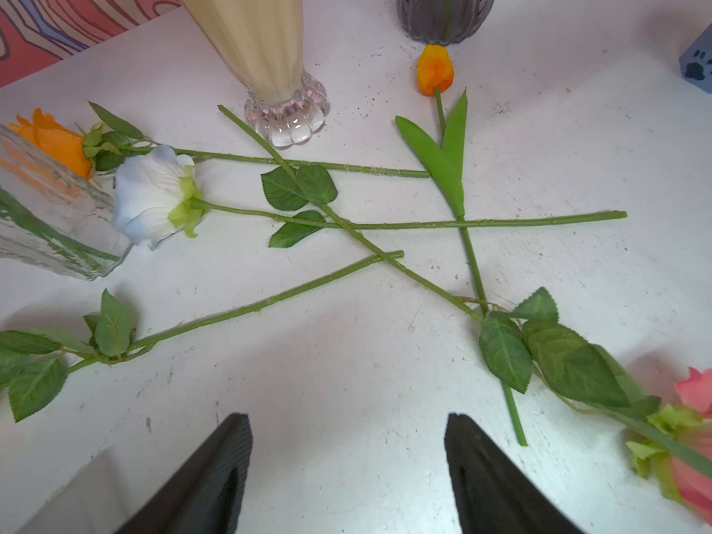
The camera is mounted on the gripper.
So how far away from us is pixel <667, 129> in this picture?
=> 27.4 centimetres.
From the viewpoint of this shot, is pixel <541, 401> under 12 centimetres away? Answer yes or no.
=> No.
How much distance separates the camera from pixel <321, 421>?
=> 22.0 centimetres.
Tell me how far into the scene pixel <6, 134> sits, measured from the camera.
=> 18.3 centimetres.
